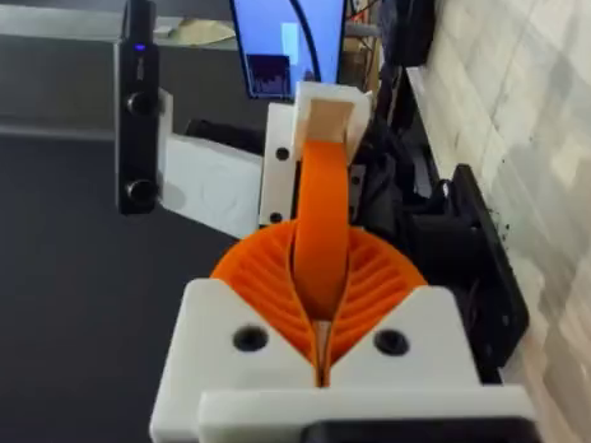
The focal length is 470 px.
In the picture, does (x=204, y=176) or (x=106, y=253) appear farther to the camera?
(x=106, y=253)

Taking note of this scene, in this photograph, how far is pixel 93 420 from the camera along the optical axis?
182.8 centimetres

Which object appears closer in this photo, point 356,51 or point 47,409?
point 47,409

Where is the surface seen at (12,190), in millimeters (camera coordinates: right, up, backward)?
(-1624, 180, -2699)

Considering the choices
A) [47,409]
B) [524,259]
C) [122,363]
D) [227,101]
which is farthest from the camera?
[227,101]

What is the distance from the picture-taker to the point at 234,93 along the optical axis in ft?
10.799

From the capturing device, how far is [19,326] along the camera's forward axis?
6.872 ft

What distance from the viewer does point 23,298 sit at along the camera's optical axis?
220.4 centimetres

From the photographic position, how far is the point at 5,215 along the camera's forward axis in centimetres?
256.8

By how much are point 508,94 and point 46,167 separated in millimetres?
3011

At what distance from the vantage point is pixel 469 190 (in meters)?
0.449

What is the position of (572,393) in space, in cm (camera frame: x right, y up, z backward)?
(16.8, -10.4, -28.0)

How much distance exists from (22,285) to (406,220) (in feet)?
7.644

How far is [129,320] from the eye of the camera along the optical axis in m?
2.198

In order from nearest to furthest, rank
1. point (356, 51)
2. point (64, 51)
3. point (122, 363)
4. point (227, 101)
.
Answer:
1. point (122, 363)
2. point (356, 51)
3. point (64, 51)
4. point (227, 101)

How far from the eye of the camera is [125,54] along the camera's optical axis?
312 mm

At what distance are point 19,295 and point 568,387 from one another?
95.69 inches

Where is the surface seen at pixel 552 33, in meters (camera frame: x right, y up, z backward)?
(0.185, 0.136, -0.328)

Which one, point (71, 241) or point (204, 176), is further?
point (71, 241)

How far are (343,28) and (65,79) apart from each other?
2.123m

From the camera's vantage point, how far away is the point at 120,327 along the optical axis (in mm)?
2154

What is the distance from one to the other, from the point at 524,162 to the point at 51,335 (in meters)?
2.193

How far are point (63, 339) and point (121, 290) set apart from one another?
340 mm
